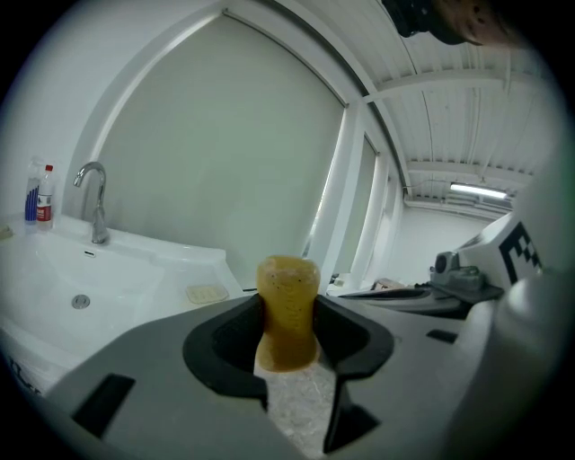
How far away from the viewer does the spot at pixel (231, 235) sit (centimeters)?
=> roughly 78 cm
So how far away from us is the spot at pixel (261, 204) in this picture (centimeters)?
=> roughly 87 cm
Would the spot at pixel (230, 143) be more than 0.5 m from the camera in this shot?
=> yes
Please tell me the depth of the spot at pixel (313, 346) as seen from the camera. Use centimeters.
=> roughly 8 cm
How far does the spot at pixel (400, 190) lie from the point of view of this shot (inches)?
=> roughly 100 in
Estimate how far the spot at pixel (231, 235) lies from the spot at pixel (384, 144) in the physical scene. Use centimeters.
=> roughly 245 cm
